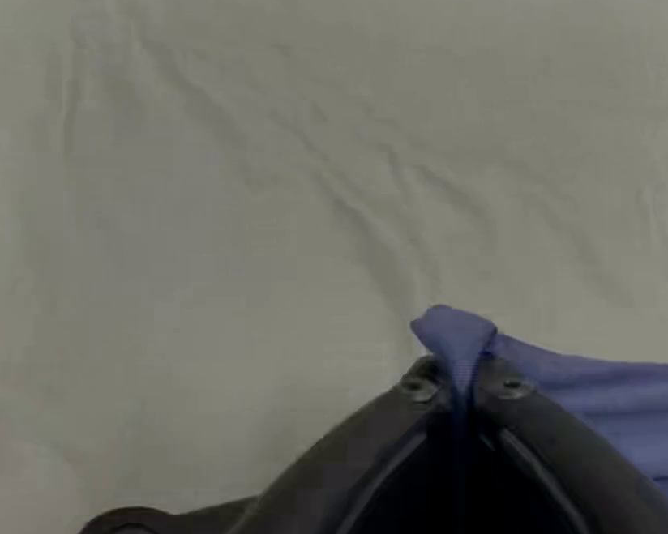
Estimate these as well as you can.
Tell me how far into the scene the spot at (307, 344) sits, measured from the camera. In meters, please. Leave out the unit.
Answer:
0.263
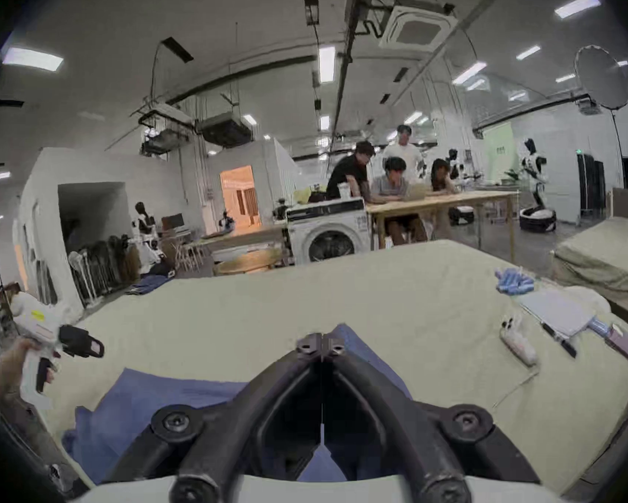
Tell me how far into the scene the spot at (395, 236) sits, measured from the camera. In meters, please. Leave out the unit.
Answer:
2.061
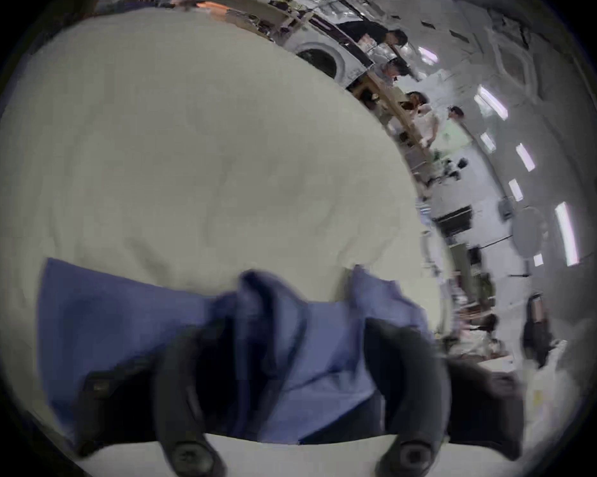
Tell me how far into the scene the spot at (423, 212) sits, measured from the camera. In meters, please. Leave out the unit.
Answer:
0.741
